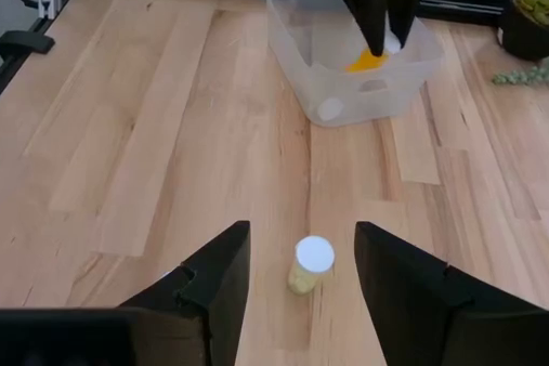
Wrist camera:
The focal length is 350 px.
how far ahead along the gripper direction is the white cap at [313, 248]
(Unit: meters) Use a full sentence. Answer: In the gripper's forward direction, the gap from the tips to the white cap at [313, 248] measures 0.110 meters.
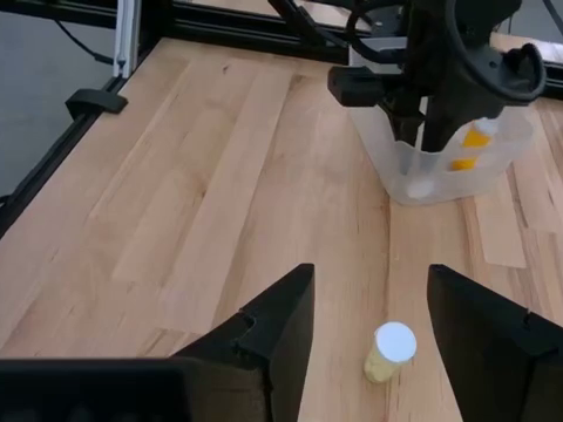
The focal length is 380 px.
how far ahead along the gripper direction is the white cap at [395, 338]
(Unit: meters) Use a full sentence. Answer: In the gripper's forward direction, the gap from the tips to the white cap at [395, 338] measures 0.103 meters.
